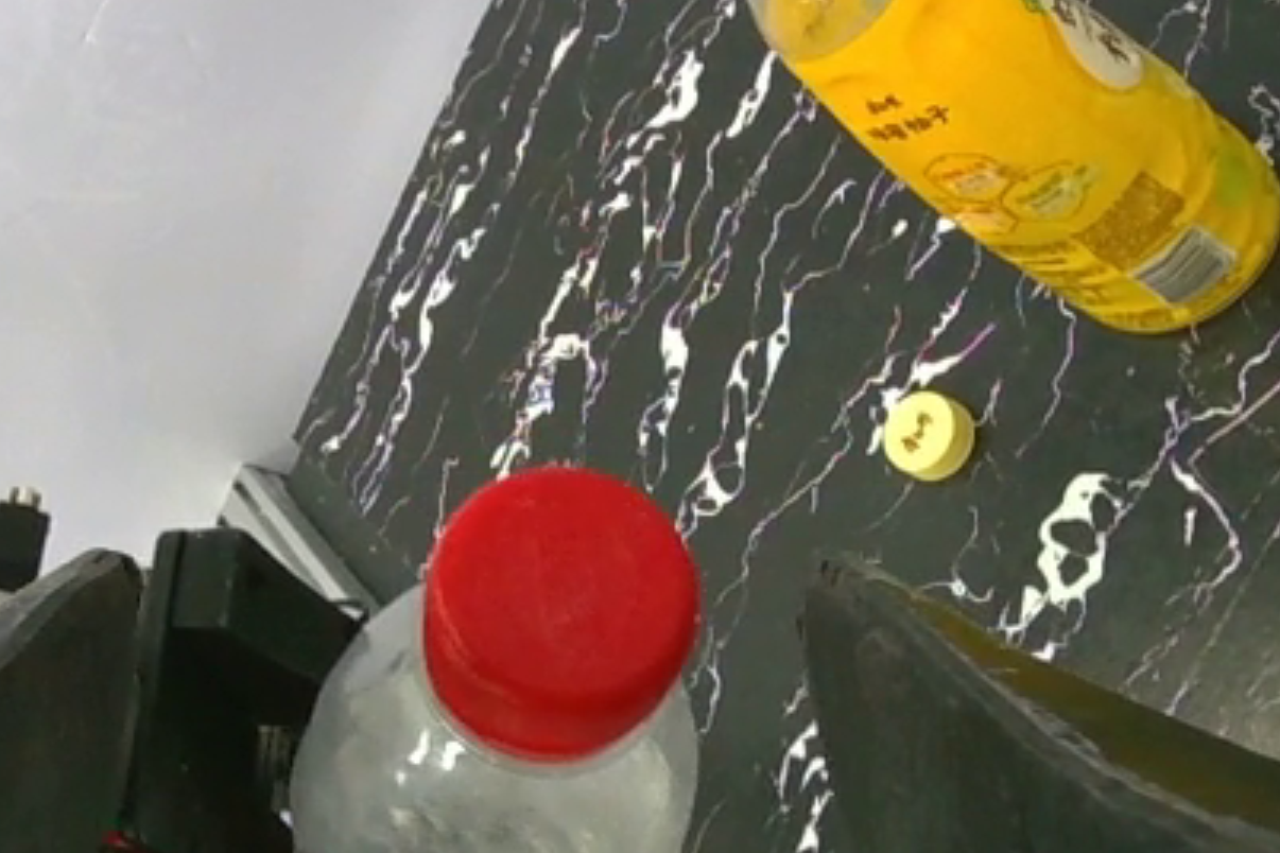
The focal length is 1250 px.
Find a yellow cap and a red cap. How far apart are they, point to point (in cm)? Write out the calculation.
Yellow cap: pixel (928, 440), depth ≈ 43.7 cm
Red cap: pixel (558, 625), depth ≈ 14.0 cm
Offset in the image plane ≈ 14.7 cm
Depth offset = 43.7 - 14.0 = 29.7 cm
Straight-line distance = √(offset in the image plane² + depth offset²) = √(14.7² + 29.7²) = 33.1 cm
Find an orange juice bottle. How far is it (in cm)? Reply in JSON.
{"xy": [982, 84], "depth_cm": 29.8}
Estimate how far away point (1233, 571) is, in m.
0.355
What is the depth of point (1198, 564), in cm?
36.3
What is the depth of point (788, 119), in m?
0.556
